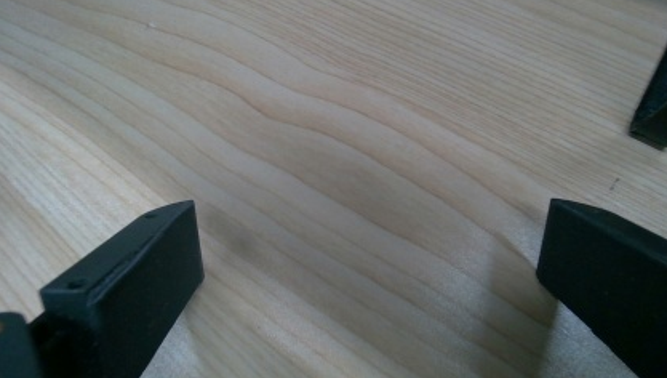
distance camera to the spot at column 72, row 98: 100 millimetres
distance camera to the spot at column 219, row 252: 80 millimetres
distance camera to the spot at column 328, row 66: 108 millimetres
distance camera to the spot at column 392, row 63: 109 millimetres
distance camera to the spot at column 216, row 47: 111 millimetres
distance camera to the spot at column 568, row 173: 91 millimetres
